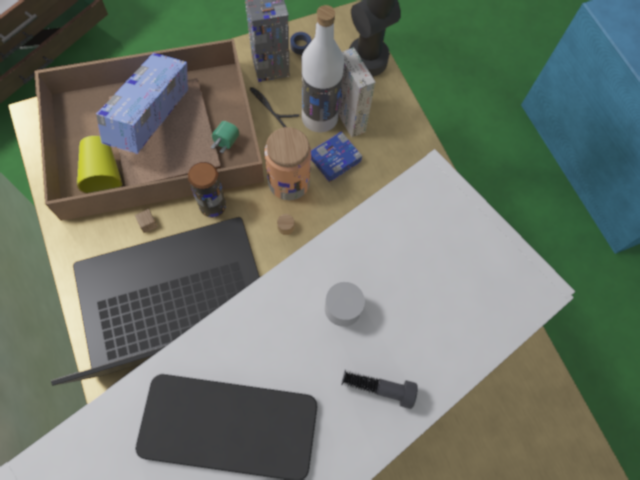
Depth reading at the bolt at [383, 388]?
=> roughly 0.531 m
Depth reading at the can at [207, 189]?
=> roughly 1.022 m
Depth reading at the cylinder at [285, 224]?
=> roughly 1.107 m
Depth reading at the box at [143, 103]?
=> roughly 1.064 m
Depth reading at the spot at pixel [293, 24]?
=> roughly 1.320 m
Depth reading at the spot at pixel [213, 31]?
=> roughly 2.117 m
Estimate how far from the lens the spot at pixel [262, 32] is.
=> roughly 1.121 m
